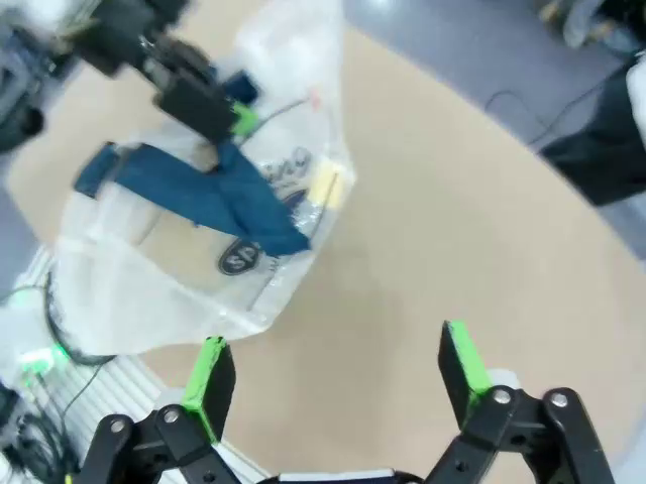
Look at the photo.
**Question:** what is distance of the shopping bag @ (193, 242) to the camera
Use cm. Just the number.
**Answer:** 48.4

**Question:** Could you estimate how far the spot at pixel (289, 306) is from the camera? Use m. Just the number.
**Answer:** 0.484

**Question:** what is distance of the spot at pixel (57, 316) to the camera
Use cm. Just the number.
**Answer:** 58.2

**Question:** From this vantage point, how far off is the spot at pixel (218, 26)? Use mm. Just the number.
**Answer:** 530

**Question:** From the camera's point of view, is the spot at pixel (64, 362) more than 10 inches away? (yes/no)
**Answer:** yes

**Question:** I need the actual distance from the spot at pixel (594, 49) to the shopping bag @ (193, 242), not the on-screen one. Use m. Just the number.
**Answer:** 2.182

